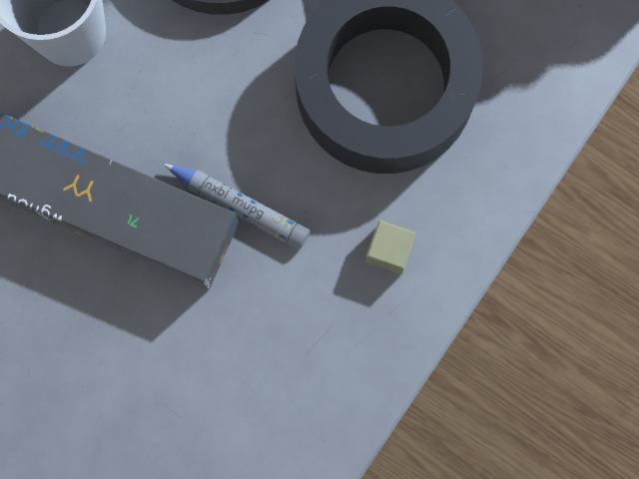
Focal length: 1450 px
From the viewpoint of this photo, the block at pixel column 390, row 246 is 0.89 meters away.
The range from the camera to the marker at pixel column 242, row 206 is 0.91 meters.
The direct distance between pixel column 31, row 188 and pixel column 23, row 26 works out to 0.10 meters.
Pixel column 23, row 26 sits 0.91 meters from the camera.
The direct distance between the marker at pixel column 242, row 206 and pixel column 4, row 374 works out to 0.18 meters.
